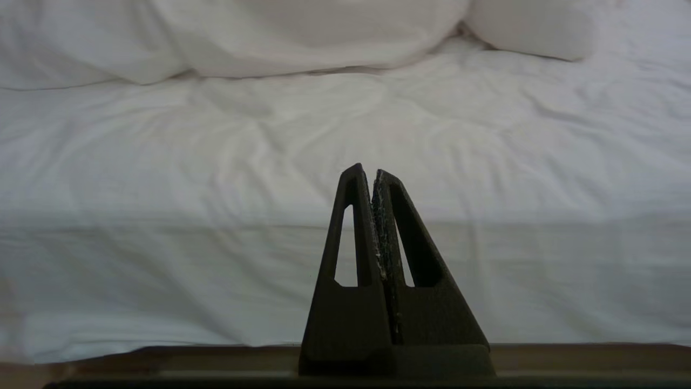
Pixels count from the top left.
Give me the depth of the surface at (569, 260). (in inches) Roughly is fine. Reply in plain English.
About 16 inches from the camera.
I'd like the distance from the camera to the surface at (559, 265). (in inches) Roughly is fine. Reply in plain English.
Roughly 16 inches from the viewpoint.
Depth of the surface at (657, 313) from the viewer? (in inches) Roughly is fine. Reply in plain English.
Roughly 18 inches.
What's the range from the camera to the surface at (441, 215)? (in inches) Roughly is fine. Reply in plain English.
Approximately 15 inches.
